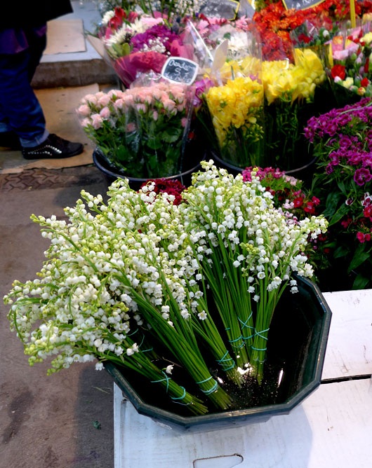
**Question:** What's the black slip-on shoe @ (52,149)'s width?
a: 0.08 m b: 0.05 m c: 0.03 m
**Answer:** a

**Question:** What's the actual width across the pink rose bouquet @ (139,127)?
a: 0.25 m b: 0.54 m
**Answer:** a

